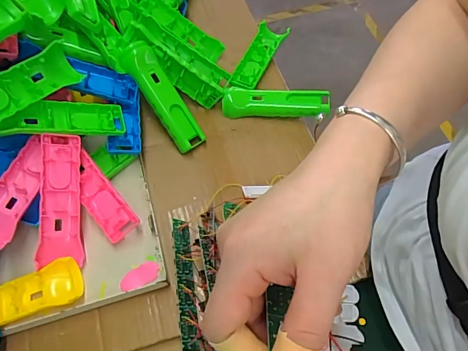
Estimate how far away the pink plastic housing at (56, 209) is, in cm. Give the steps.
Edge pixels: (60, 135), (60, 257)
Physical span ≈ 14.1 cm
Span in the image = 257 − 135 = 122 px
Focal length ≈ 390 px
Depth = focal length × physical span ÷ span in the image = 390 × 14.1 ÷ 122 = 45.1 cm
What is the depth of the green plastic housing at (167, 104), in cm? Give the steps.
Edge pixels: (128, 45), (197, 146)
Physical span ≈ 16.5 cm
Span in the image = √((197 − 128)² + (146 − 45)²) = 122 px
Depth = focal length × physical span ÷ span in the image = 390 × 16.5 ÷ 122 = 52.7 cm
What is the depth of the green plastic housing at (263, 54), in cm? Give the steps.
Edge pixels: (265, 21), (229, 87)
Physical span ≈ 12.0 cm
Span in the image = √((265 − 229)² + (87 − 21)²) = 75 px
Depth = focal length × physical span ÷ span in the image = 390 × 12.0 ÷ 75 = 62.4 cm
